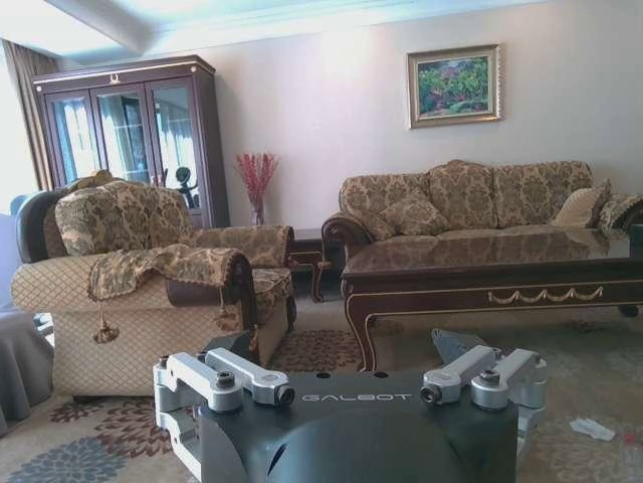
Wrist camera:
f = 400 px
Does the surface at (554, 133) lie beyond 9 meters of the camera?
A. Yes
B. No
B
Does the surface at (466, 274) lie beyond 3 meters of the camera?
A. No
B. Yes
A
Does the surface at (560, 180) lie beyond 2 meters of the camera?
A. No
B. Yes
B
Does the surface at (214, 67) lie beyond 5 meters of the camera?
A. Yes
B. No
B
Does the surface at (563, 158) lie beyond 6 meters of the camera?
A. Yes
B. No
B
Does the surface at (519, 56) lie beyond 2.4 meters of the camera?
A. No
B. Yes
B
